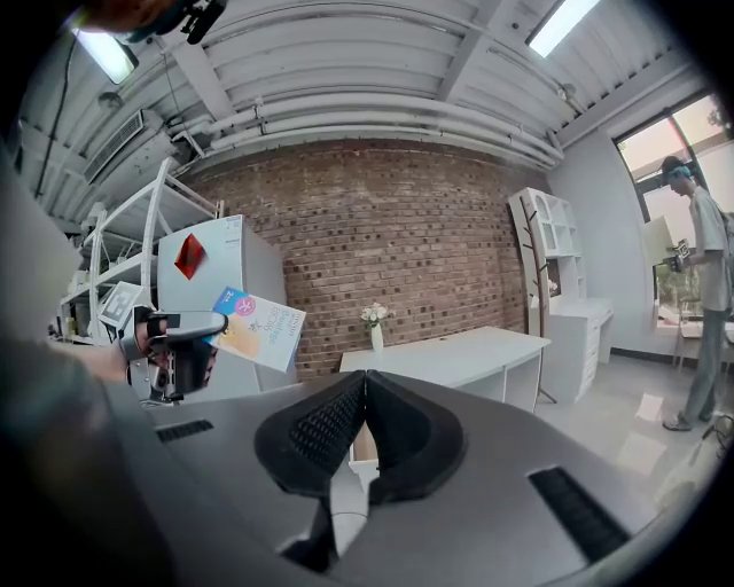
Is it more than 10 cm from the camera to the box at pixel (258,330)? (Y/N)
Y

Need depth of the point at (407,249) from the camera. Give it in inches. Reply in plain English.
The camera sees the point at (407,249) at a depth of 49.0 in.

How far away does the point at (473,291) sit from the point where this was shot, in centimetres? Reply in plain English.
The distance between the lens and the point at (473,291) is 129.2 cm.

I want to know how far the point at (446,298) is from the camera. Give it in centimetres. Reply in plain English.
The point at (446,298) lies at roughly 126.4 cm from the camera.

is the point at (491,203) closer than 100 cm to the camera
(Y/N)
N

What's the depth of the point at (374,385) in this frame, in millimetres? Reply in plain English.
The estimated depth of the point at (374,385) from the camera is 94 mm.

